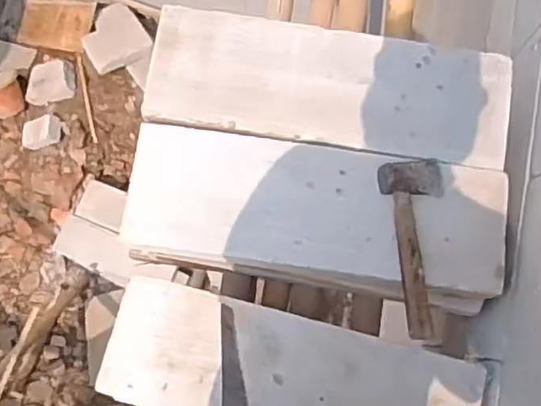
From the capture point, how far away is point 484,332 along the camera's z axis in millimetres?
1119

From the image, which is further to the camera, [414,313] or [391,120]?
[391,120]

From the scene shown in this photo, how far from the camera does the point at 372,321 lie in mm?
1193

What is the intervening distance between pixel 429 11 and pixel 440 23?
0.144m

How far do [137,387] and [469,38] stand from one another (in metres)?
1.411

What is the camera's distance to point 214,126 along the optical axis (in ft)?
3.316

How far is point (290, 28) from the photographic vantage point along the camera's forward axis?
3.515ft

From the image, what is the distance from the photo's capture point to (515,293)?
0.988 m

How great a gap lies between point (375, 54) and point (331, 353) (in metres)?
0.505

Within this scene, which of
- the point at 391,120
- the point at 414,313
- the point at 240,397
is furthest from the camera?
the point at 391,120

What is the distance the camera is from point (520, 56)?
121.8 cm

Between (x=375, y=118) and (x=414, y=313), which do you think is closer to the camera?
(x=414, y=313)

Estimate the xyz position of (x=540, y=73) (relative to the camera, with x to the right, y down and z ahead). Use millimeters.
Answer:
(478, -228, 1087)

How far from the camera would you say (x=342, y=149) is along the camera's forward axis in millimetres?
1005

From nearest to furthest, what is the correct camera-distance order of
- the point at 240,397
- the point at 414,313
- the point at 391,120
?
the point at 240,397 → the point at 414,313 → the point at 391,120

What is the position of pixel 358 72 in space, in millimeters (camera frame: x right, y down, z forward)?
(149, -221, 1038)

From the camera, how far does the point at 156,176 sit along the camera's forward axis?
99.3cm

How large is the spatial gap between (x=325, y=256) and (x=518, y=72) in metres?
0.565

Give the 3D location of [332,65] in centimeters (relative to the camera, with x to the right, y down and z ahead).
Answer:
(10.6, -23.4, 104.6)

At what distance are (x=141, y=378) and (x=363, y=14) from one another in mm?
882

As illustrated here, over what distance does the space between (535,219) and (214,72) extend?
1.870 ft

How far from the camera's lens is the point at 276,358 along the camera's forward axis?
1.007 meters

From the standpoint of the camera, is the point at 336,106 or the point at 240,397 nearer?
the point at 240,397
